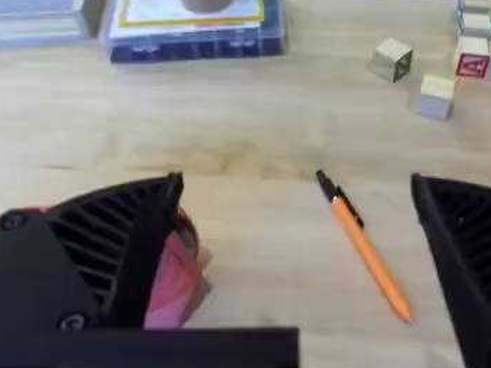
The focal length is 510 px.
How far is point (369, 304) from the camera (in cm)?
37.7
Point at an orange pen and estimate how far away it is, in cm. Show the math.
Position in the image: (365, 242)
Opposite edges: (319, 170), (410, 319)
Apparent size = sqrt((410 - 319)^2 + (319 - 170)^2) = 175 px
True size ≈ 14.4 cm
Depth = focal length * true size / apparent size = 510 * 14.4 / 175 = 42.0 cm
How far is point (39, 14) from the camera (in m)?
0.598
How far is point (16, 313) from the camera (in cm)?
11.2
